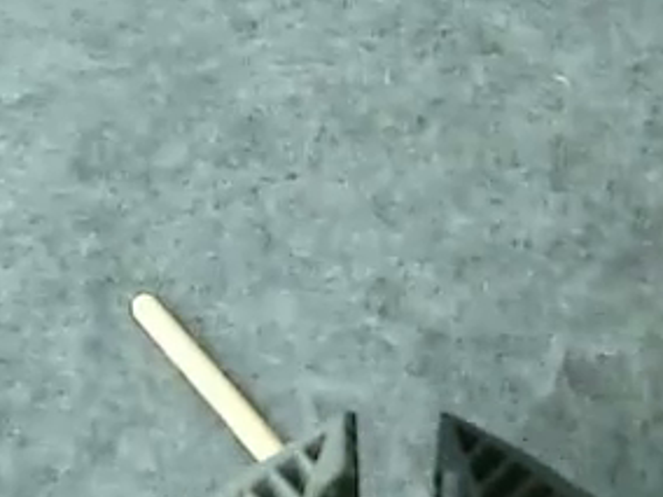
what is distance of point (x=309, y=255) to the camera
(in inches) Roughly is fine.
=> about 9 in
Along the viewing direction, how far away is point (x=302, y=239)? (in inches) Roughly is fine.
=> about 9 in
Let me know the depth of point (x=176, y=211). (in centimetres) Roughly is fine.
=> about 23 cm
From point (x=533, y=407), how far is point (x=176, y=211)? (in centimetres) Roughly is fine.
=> about 9 cm
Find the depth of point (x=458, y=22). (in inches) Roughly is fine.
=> about 10 in
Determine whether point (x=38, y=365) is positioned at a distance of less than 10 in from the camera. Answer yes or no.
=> yes
